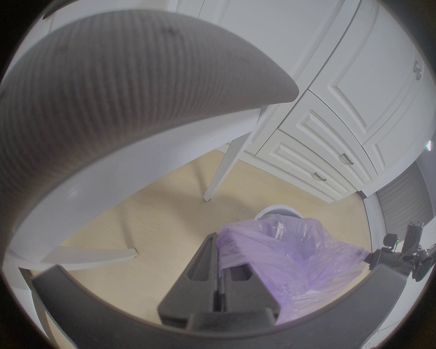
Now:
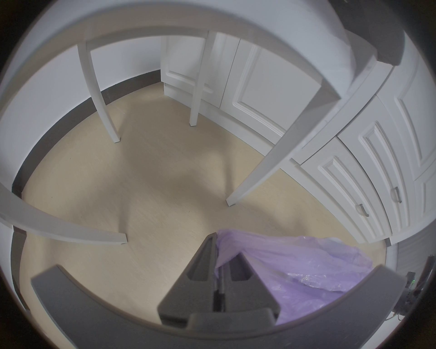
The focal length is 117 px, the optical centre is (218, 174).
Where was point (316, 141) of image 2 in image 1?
[263, 135]
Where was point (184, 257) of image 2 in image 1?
[185, 249]
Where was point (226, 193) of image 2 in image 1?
[201, 192]
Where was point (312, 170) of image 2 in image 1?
[265, 156]
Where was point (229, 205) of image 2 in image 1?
[207, 201]
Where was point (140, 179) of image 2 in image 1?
[130, 200]
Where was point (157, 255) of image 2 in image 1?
[164, 255]
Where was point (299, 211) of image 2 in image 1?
[263, 190]
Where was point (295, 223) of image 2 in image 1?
[262, 200]
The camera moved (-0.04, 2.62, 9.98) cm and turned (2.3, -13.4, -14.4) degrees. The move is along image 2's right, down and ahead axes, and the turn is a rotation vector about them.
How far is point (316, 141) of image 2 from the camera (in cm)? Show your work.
Same point in image 1: (263, 135)
Lens distortion: too large to triangulate
Estimated depth ≈ 31.1 cm
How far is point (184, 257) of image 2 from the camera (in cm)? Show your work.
Same point in image 1: (185, 249)
Lens distortion: too large to triangulate
Estimated depth ≈ 26.2 cm
